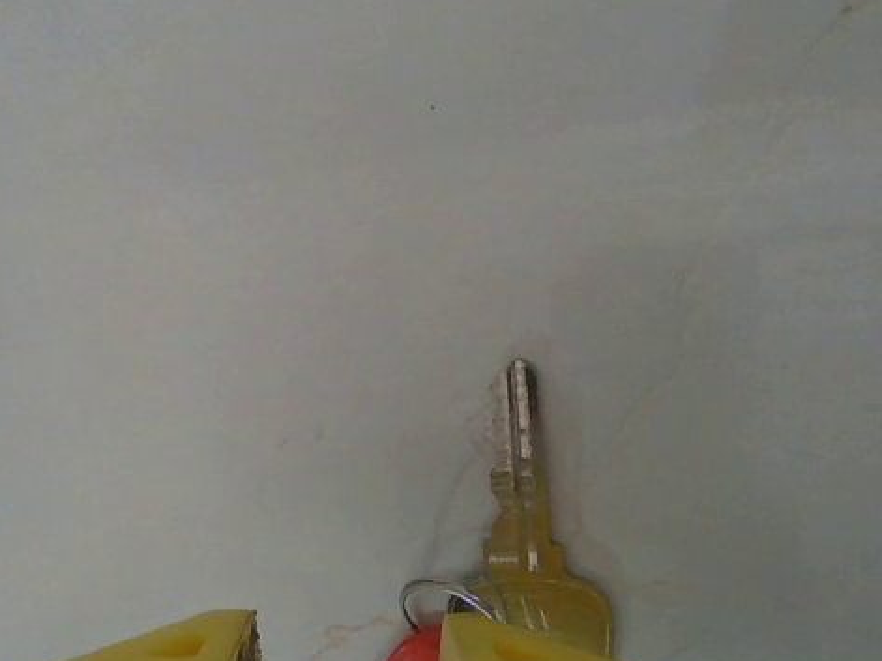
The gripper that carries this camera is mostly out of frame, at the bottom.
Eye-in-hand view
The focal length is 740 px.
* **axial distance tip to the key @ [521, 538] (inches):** 1
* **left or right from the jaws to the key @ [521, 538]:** right
